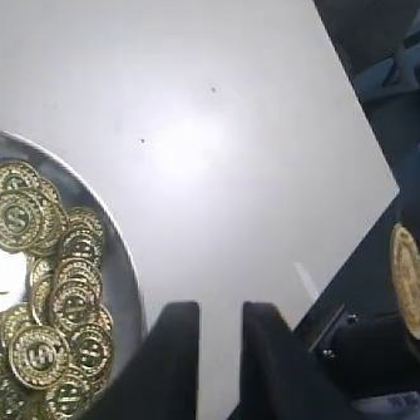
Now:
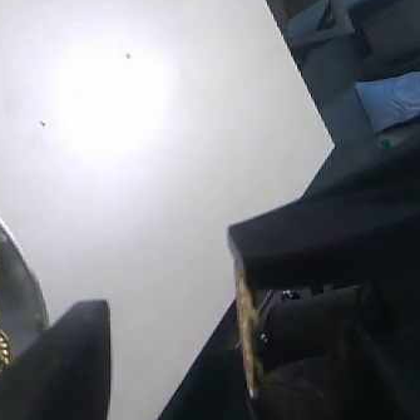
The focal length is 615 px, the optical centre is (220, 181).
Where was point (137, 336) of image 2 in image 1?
[216, 335]
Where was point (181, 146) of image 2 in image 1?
[257, 172]
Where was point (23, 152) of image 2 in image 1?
[126, 161]
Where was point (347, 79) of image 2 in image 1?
[412, 140]
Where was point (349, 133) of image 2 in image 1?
[413, 188]
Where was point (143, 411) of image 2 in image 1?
[220, 404]
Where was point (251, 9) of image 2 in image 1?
[322, 57]
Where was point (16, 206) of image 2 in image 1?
[120, 206]
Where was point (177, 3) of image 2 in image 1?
[257, 47]
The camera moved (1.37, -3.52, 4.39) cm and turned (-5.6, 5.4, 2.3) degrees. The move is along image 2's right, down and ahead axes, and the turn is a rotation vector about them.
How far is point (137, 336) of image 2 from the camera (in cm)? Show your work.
Match in image 1: (216, 335)
Lens distortion: small
With the camera's turn undone = (216, 335) rotated by (5.6, -5.4, -2.3) degrees = (163, 274)
Parallax in y = 274 − 336 = -62 px
Pixels from centre = 274 − 181 = 93 px
Depth = (focal length × move down − pixels from centre × move ahead) / parallax = (615 × (-3.52) − 93 × 4.39) / (-62) = (-2164.8 − 408.27) / (-62) = -2573.07 / (-62) = 41.5 cm
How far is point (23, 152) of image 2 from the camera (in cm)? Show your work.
Match in image 1: (126, 161)
Lens distortion: small
With the camera's turn undone = (126, 161) rotated by (5.6, -5.4, -2.3) degrees = (63, 105)
Parallax in y = 105 − 152 = -47 px
Pixels from centre = 105 − 181 = -76 px
Depth = (focal length × move down − pixels from centre × move ahead) / parallax = (615 × (-3.52) − (-76) × 4.39) / (-47) = (-2164.8 − (-333.64)) / (-47) = -1831.16 / (-47) = 39.0 cm
